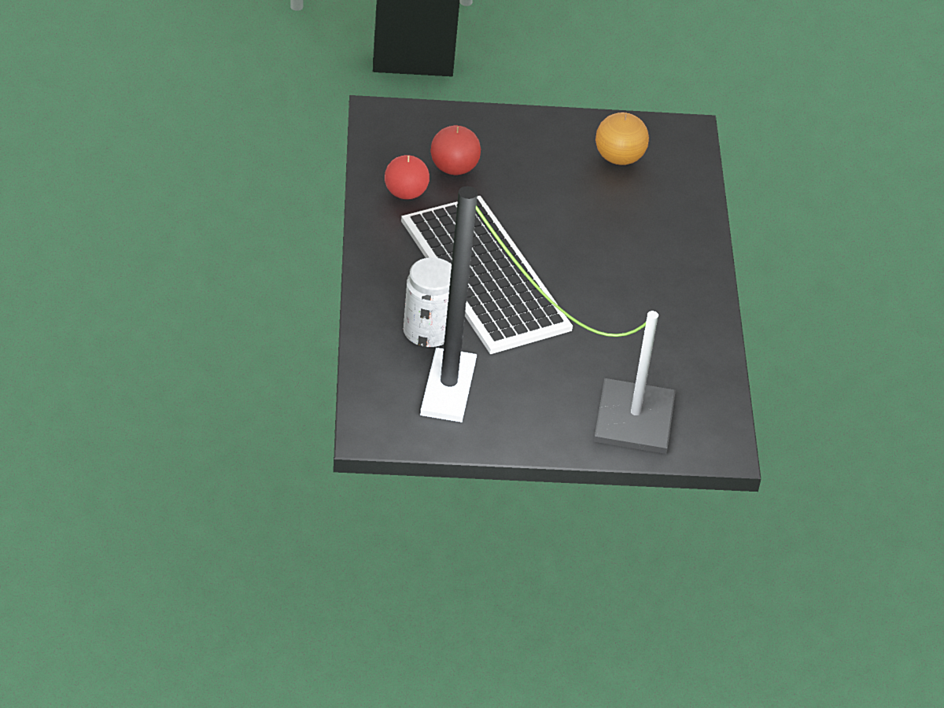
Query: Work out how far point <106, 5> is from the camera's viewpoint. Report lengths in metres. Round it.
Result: 5.4 metres
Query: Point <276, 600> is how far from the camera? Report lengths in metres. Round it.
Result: 4.3 metres
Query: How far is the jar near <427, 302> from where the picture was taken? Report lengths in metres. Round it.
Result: 3.4 metres
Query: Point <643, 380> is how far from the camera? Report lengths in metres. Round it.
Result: 3.3 metres
